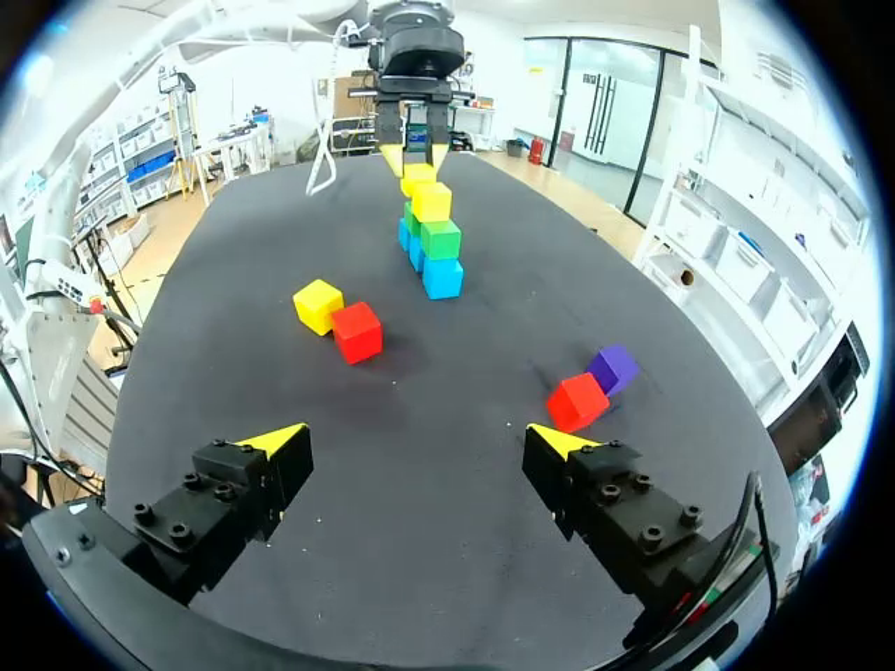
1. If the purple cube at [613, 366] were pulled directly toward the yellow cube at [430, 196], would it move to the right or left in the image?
left
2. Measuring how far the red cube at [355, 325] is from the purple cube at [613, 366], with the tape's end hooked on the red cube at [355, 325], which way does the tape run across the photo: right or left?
right
